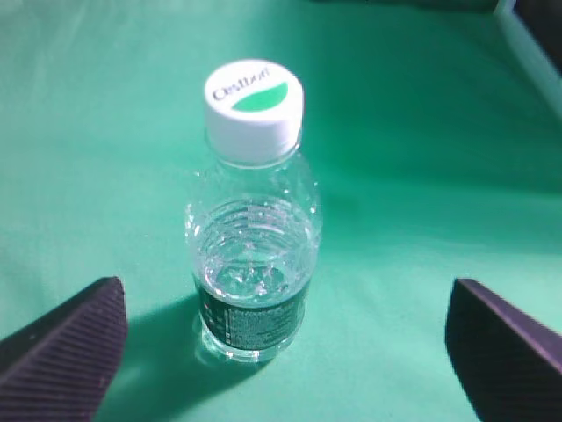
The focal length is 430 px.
- Please identify which of the green bench near (105, 159) and the spot at (21, 25) is nearest the camera.
- the green bench near (105, 159)
- The spot at (49, 67) to the spot at (155, 135), how far?
- around 6.0 inches
